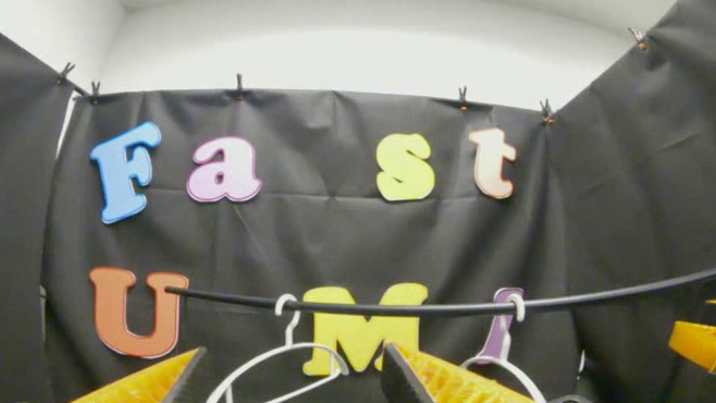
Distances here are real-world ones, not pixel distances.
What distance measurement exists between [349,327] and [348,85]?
0.65 meters

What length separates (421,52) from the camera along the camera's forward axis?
2.972ft

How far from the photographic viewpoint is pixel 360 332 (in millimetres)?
594

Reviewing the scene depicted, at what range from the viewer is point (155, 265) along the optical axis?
59.7cm

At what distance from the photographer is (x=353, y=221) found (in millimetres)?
654

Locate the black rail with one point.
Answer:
(454, 308)

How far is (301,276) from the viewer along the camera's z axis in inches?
24.41

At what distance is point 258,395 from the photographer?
0.55m

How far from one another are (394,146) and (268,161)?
252 mm

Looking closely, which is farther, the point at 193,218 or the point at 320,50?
the point at 320,50

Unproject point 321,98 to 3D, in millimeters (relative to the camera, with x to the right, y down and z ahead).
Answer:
(-68, -235, 670)

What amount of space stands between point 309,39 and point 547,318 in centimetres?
98.8

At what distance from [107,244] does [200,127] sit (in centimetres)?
34.5

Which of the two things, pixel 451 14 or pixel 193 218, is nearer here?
pixel 193 218

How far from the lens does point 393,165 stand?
68.3 cm

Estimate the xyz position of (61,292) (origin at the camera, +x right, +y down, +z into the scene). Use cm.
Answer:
(-61.9, 22.8, 51.8)

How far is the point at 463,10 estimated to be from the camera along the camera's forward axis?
0.99 metres
